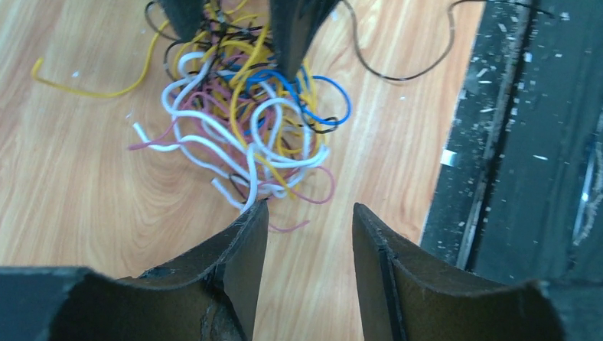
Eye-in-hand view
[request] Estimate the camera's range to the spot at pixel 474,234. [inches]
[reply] Looks like 8.7 in.
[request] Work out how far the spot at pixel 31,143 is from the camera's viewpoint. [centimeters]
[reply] It's roughly 19.9 cm from the lens.
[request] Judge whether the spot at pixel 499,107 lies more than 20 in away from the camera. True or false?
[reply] False.
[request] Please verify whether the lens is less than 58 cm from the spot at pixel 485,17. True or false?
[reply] True.
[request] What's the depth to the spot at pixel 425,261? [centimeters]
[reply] Depth: 8.3 cm.
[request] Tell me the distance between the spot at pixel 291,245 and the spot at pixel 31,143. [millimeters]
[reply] Estimated: 166 mm.
